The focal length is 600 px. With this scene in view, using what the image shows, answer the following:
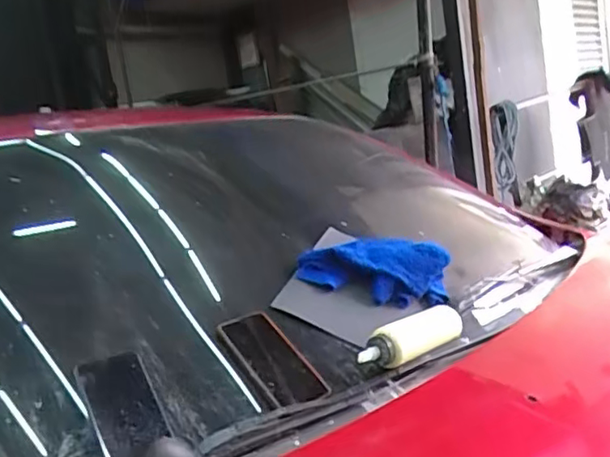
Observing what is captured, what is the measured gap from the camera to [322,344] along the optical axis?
2.761 ft

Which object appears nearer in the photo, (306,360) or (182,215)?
(306,360)

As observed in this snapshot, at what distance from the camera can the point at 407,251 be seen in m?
1.008

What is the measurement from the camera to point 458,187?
8.543 feet

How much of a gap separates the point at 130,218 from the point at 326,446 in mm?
1529

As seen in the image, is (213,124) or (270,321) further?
(213,124)

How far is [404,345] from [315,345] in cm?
12.3

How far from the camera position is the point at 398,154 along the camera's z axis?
2603mm

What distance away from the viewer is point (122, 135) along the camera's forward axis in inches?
55.12

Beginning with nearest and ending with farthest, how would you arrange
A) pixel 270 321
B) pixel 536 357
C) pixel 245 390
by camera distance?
pixel 245 390 → pixel 270 321 → pixel 536 357

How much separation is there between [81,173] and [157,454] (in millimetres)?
1841

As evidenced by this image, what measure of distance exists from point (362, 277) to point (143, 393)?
410 mm

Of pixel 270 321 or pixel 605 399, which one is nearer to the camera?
pixel 270 321

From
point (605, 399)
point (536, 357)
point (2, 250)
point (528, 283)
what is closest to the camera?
point (2, 250)

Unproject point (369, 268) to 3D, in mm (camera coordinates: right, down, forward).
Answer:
(106, 66, 978)

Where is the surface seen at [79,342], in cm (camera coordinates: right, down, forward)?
(-30.0, 15.2, 79.4)

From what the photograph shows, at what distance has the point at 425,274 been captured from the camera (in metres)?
0.992

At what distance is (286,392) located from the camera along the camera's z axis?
2.480 ft

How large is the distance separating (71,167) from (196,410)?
1.457 m

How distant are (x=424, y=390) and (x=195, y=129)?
1051 millimetres

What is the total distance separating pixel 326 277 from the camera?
0.965 metres

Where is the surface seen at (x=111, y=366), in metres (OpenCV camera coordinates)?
(-0.234, 0.168, 0.723)

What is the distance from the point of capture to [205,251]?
4.057ft
